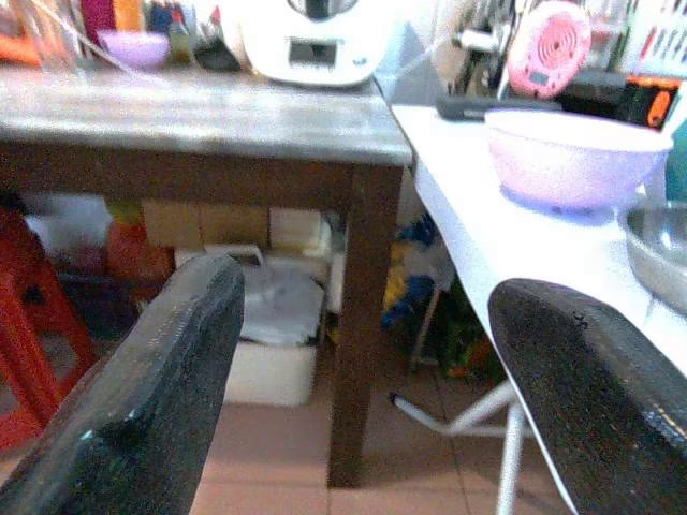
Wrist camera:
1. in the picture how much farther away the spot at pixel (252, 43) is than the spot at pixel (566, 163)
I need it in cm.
52.7
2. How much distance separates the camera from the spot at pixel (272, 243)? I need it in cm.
115.7
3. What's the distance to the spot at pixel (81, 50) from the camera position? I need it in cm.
90.9
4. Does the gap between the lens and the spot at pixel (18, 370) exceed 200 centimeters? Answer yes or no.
no
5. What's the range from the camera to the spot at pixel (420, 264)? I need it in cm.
93.4
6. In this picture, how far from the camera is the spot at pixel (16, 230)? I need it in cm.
82.2
